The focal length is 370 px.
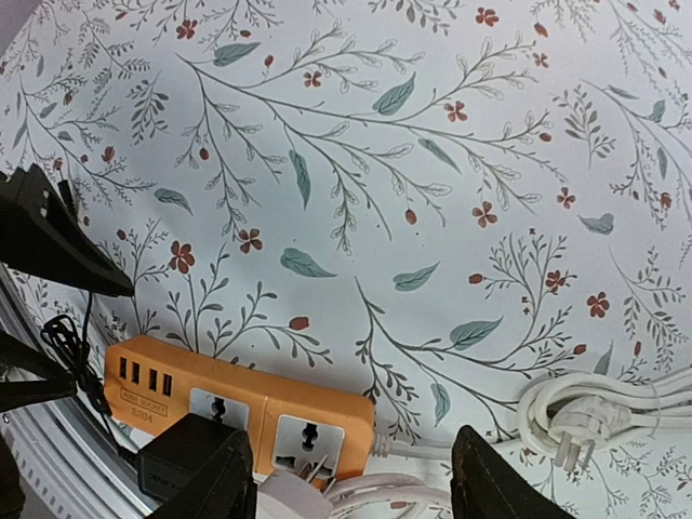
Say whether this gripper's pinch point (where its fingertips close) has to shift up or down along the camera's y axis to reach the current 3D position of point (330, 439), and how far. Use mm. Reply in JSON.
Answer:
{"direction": "down", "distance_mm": 38}

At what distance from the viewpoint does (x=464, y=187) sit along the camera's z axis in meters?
0.197

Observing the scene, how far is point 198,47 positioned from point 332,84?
0.337 feet

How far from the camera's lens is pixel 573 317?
0.624 feet

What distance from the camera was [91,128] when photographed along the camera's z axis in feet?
0.711

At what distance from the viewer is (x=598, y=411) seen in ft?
0.509

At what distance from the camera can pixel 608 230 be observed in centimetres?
18.9

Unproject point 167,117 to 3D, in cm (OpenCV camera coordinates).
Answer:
(-11.9, -9.2, 21.1)

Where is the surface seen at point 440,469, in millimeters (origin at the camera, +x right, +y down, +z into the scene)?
(56, 129, 194)

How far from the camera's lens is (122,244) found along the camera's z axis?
0.212 metres

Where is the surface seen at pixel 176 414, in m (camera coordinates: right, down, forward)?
(-0.094, 0.086, 0.175)

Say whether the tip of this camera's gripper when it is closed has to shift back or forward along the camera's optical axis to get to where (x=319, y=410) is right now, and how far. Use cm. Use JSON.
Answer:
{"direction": "forward", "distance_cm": 7.7}

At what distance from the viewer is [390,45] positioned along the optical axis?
20.1 cm

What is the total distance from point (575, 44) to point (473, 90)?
9.5 cm

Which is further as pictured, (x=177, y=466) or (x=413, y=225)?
(x=413, y=225)

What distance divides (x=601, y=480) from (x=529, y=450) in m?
0.076

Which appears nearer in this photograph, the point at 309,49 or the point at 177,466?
the point at 177,466

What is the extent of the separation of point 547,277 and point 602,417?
8.8 cm

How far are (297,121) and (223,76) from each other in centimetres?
6.3

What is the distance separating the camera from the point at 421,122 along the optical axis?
19.9 centimetres

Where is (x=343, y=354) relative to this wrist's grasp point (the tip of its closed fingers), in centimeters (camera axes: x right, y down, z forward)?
(-0.4, 0.1, 10.7)

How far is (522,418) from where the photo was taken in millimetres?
176

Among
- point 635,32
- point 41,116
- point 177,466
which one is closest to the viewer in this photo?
point 177,466

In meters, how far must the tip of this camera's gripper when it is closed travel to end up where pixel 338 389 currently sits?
0.109

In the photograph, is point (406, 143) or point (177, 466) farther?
point (406, 143)

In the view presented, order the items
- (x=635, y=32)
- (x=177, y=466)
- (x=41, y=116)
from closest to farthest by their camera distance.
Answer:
(x=177, y=466), (x=635, y=32), (x=41, y=116)

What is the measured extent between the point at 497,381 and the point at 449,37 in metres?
0.212
